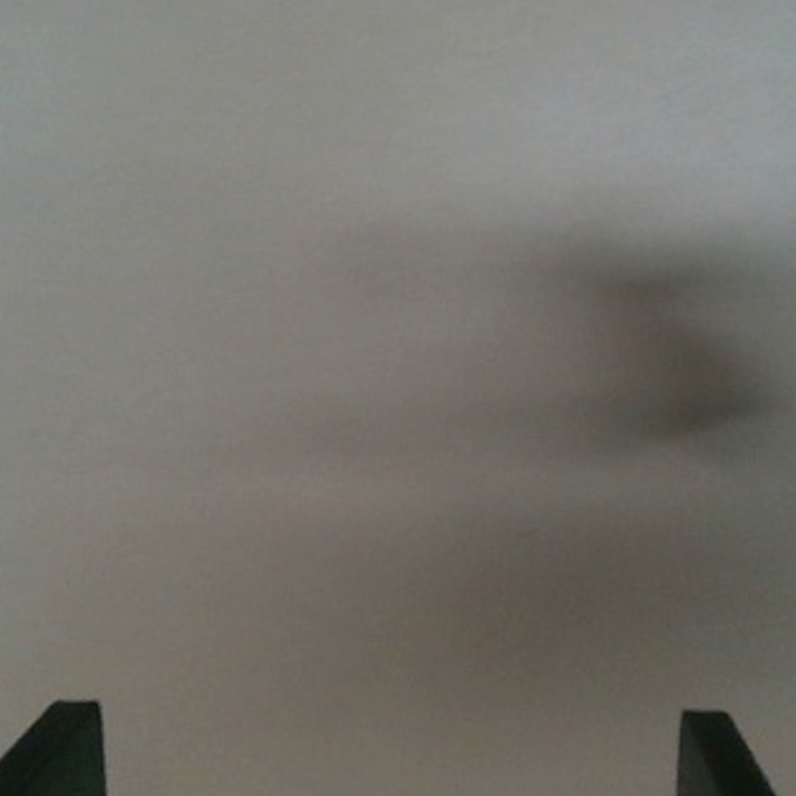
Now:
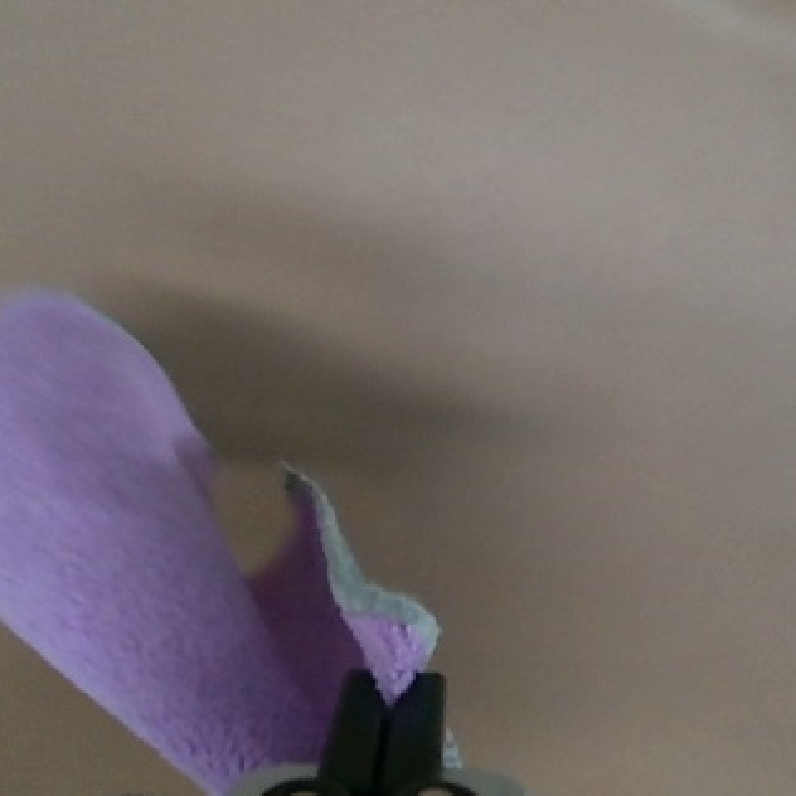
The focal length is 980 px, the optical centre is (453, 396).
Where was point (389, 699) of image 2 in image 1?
on the gripper
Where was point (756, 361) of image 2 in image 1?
out of view
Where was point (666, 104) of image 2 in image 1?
out of view
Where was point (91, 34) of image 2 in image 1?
[301, 19]
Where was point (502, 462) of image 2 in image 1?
[759, 351]
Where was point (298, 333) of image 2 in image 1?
[536, 259]
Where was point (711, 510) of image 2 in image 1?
out of view
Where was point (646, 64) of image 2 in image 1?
out of view
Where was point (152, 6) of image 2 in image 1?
out of view
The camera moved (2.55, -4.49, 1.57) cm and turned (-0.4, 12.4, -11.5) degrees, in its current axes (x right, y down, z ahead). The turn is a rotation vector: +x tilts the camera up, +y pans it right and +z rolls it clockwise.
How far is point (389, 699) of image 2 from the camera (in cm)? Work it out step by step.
Same point in image 1: it moves with the camera, so can't triangulate
Depth by eye ≈ 15.0 cm
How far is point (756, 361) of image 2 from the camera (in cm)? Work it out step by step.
Same point in image 1: out of view, so can't triangulate
Depth by eye ≈ 62.8 cm
